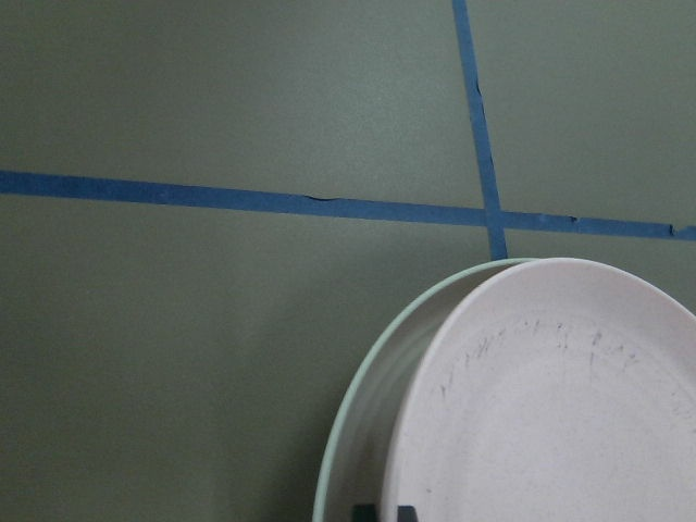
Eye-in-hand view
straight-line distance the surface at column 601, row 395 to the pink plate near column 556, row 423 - 3.0 centimeters
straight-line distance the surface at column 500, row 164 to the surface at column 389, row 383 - 14.7 centimeters
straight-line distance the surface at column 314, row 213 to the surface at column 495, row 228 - 9.6 centimeters
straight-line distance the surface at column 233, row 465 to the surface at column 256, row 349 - 4.5 centimeters
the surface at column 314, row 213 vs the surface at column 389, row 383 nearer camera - the surface at column 389, row 383
